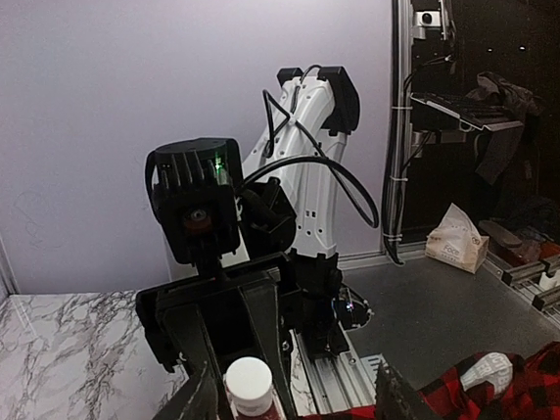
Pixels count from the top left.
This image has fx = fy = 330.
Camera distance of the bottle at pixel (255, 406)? 10.4 cm
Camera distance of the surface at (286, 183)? 34.2 cm
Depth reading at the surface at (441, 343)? 49.4 cm
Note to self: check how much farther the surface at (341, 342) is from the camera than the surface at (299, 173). 15.7 cm
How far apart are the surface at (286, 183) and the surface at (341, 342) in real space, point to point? 31.8 cm
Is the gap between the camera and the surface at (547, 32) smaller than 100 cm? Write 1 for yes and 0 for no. 0
